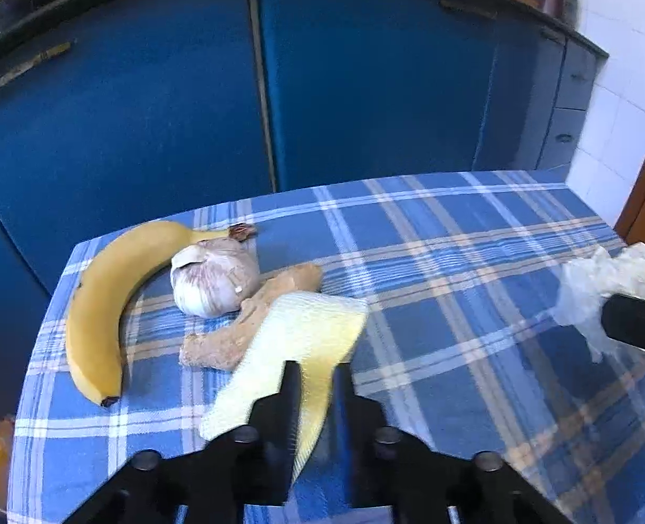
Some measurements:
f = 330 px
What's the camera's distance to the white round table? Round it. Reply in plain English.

I can't answer that: there isn't a white round table in the photo.

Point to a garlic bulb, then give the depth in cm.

(214, 278), 17 cm

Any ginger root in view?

Yes.

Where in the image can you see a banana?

(106, 301)

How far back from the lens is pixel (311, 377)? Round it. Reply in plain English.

I'd say 12 cm.

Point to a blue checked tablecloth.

(460, 254)

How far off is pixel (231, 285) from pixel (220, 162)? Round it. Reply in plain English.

About 27 cm apart.

